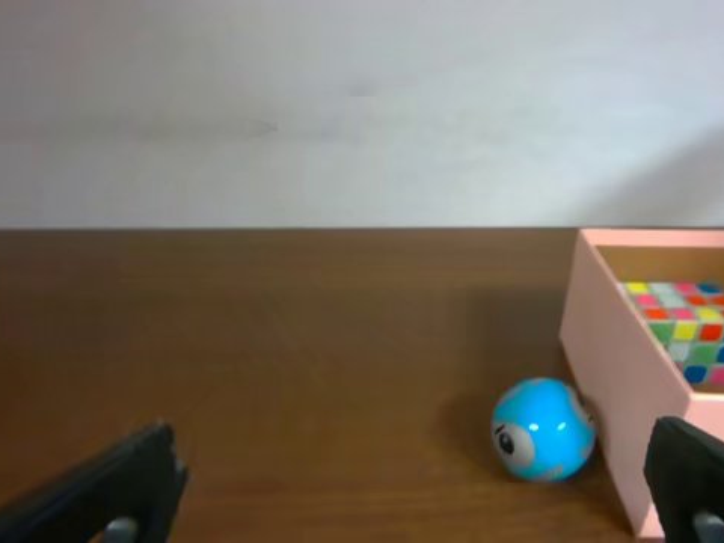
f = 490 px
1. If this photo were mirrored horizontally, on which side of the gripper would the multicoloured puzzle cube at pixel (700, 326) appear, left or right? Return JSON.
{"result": "left"}
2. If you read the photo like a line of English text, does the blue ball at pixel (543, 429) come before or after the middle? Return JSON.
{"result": "after"}
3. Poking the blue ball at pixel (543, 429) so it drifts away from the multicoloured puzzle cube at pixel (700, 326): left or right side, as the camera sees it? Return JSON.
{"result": "right"}
